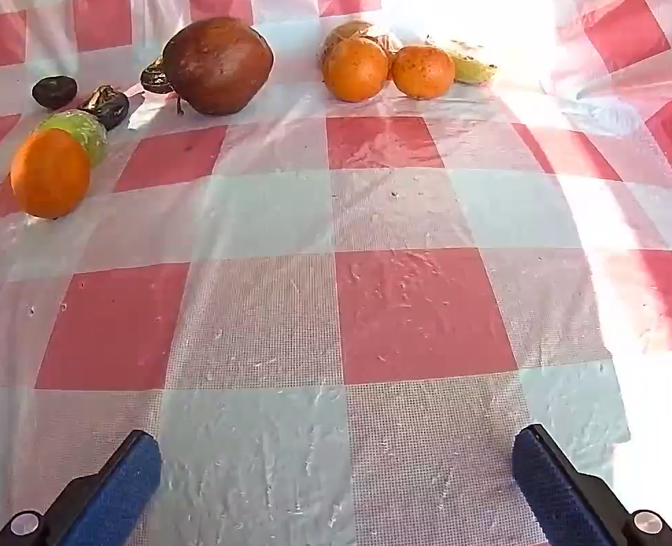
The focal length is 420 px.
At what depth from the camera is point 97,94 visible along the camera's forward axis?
238mm

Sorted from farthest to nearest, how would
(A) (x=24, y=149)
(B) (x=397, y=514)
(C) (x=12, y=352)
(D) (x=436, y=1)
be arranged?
1. (D) (x=436, y=1)
2. (A) (x=24, y=149)
3. (C) (x=12, y=352)
4. (B) (x=397, y=514)

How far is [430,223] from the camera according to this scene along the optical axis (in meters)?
0.173

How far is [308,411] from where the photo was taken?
0.119m

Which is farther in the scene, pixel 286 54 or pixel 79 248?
pixel 286 54

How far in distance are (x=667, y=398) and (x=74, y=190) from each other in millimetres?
272

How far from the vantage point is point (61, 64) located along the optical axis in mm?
301

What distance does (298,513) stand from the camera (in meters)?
0.099

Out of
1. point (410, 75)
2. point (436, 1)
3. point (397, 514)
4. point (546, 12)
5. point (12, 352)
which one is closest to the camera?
point (397, 514)

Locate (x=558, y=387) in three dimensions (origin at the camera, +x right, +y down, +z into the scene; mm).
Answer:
(73, 36, 121)

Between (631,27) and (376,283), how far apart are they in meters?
0.268

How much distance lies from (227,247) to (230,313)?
0.112 ft

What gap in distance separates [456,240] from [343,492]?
4.22 inches

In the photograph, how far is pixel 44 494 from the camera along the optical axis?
97 millimetres

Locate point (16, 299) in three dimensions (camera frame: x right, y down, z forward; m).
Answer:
(-0.144, 0.008, 0.151)

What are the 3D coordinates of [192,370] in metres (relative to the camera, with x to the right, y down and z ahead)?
(-0.046, 0.031, 0.129)

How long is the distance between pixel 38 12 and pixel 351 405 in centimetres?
42.0

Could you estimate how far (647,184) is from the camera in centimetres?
20.4

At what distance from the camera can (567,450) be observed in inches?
4.21

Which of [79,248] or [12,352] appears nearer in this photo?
[12,352]

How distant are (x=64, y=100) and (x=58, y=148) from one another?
191 millimetres

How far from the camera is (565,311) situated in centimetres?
14.2
